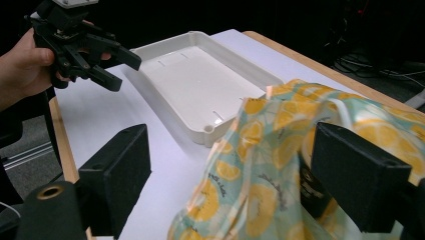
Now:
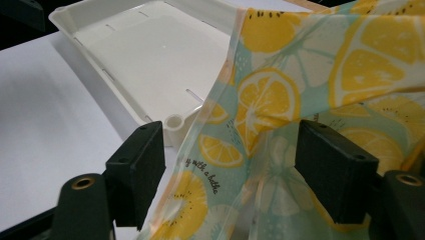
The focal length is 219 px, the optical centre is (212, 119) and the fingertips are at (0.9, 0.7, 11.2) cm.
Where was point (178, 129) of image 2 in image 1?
[211, 133]
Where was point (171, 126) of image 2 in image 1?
[207, 131]
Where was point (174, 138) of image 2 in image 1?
[207, 138]
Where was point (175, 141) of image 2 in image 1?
[208, 140]
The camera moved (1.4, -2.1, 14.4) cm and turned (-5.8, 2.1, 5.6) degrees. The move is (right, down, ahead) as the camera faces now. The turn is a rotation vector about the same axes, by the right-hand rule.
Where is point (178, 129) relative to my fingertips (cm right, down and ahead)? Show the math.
In image 1: (211, 133)
Lens distortion: small
Without the rotation = (211, 133) rotated by (5.8, -2.1, -5.6) degrees = (203, 111)
Parallax in x = 203 - 178 = 25 px
Pixels from centre = 203 - 212 = -9 px
Depth = (focal length * move right - pixels from centre * move ahead) / parallax = (219 * 1.4 - (-9) * 14.4) / 25 = (306.6 - (-129.6)) / 25 = 436.2 / 25 = 17.4 cm
Right of the camera = (x - centre x) * depth / focal length = (178 - 212) * 17.4 / 219 = -2.7 cm
Down from the camera = (y - centre y) * depth / focal length = (129 - 119) * 17.4 / 219 = 0.8 cm
From the fingertips = (right, down, depth) - fingertips = (-2.7, 0.8, 17.4) - (0.9, 0.7, 11.2) = (-3.6, 0.1, 6.2) cm
Between the fingers? no
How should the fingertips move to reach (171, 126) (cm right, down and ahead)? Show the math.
In image 1: (207, 131)
Lens distortion: small
Without the rotation = (207, 131) rotated by (5.8, -2.1, -5.6) degrees = (199, 110)
Parallax in x = 199 - 171 = 28 px
Pixels from centre = 199 - 212 = -13 px
Depth = (focal length * move right - pixels from centre * move ahead) / parallax = (219 * 1.4 - (-13) * 14.4) / 28 = (306.6 - (-187.2)) / 28 = 493.8 / 28 = 17.6 cm
Right of the camera = (x - centre x) * depth / focal length = (171 - 212) * 17.6 / 219 = -3.3 cm
Down from the camera = (y - centre y) * depth / focal length = (126 - 119) * 17.6 / 219 = 0.6 cm
From the fingertips = (right, down, depth) - fingertips = (-3.3, 0.6, 17.6) - (0.9, 0.7, 11.2) = (-4.2, -0.1, 6.4) cm
Between the fingers? no
